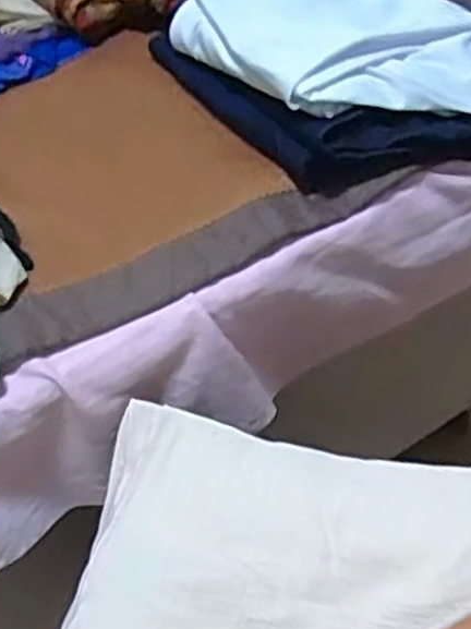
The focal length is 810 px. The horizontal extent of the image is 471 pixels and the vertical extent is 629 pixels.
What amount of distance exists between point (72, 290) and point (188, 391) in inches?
4.23

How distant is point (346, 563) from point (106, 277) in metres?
0.236

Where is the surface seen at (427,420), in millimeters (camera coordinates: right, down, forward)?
(242, 134, 1021)

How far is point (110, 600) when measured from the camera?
42.2 centimetres

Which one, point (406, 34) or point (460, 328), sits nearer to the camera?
point (406, 34)

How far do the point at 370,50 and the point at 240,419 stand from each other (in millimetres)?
273

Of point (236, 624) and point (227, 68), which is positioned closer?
point (236, 624)

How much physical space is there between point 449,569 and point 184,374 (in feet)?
0.722

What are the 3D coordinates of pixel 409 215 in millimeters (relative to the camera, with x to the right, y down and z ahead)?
(125, -71, 587)

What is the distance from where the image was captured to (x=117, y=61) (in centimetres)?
73.5

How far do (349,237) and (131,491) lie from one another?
0.769ft

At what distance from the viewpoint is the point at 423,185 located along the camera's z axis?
58.0 cm

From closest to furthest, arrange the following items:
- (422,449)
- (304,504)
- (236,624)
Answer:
(236,624) < (304,504) < (422,449)

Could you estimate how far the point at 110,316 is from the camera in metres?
0.521

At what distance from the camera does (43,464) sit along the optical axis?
548mm

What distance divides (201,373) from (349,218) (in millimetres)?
148

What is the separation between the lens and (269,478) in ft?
1.535

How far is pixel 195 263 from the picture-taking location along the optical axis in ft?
1.767

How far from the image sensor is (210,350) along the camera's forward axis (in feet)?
1.798

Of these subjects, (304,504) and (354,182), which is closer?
(304,504)

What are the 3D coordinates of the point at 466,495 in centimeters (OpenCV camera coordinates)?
(13.0, 10.2, 45.5)

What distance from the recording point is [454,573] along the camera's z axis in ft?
1.333

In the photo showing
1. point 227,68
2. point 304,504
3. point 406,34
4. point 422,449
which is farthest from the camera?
point 422,449
